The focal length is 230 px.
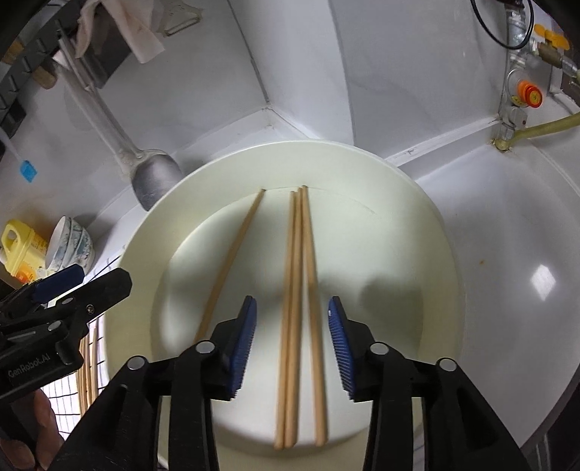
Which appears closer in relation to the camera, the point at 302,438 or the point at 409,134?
the point at 302,438

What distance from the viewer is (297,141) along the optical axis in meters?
0.209

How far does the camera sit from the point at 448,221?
20.8cm

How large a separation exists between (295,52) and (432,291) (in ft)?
0.813

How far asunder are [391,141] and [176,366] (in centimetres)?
24.7

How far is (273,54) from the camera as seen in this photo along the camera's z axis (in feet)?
0.762

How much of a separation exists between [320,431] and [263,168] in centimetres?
24.5

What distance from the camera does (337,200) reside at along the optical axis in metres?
0.226

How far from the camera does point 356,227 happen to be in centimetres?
20.6

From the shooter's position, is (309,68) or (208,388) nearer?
(208,388)

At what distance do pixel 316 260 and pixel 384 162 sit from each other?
0.099 m

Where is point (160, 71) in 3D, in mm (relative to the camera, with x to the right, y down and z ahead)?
(-205, -266, 259)

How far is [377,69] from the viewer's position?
5.71 inches

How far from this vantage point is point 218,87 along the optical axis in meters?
0.327

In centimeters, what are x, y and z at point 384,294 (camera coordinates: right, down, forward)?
(7.4, 4.5, 16.6)

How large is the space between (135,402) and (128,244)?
0.662 feet

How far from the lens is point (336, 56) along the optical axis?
5.35 inches

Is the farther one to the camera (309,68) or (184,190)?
(184,190)

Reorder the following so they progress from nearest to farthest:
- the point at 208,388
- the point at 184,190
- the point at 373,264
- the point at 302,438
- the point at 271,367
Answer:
the point at 208,388
the point at 302,438
the point at 271,367
the point at 373,264
the point at 184,190

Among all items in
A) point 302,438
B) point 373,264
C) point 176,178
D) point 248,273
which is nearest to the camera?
point 302,438

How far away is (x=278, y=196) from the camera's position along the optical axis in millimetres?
250

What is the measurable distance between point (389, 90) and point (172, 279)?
28.7cm

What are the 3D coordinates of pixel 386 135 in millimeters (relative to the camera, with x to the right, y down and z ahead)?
(94, -100, 202)
